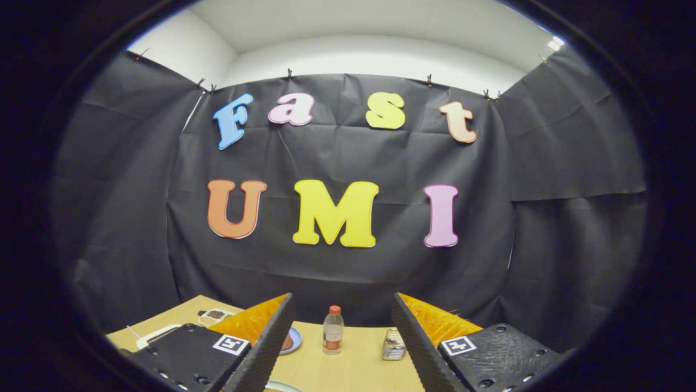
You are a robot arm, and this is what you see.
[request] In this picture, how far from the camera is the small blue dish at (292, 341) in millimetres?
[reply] roughly 476mm
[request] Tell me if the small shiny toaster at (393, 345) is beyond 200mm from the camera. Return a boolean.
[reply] true
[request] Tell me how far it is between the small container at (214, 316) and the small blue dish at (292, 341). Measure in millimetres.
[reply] roughly 348mm
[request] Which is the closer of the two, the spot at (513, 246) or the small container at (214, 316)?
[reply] the small container at (214, 316)
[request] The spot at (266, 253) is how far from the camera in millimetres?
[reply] roughly 811mm
